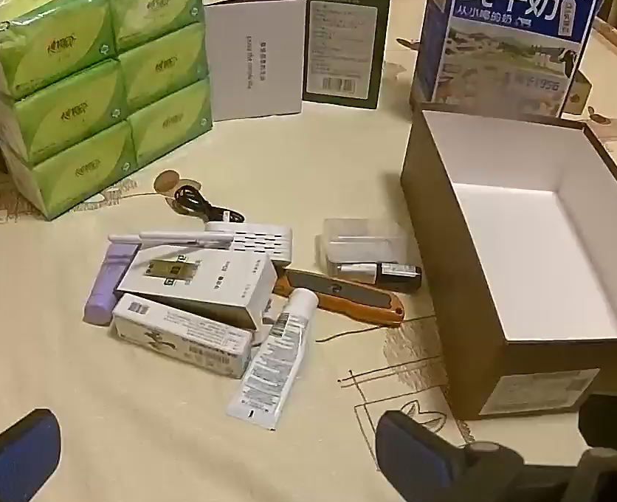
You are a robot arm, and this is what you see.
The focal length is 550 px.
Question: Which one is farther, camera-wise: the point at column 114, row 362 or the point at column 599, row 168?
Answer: The point at column 599, row 168

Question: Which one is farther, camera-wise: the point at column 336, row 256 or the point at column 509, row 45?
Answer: The point at column 509, row 45

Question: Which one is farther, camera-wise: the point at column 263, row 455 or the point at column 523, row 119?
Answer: The point at column 523, row 119

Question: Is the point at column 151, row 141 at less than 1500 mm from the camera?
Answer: Yes

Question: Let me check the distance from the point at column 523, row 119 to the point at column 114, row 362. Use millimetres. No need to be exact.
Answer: 551 mm

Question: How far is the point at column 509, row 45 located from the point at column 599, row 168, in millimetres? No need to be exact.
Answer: 210 mm

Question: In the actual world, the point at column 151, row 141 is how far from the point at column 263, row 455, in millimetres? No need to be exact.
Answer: 421 mm

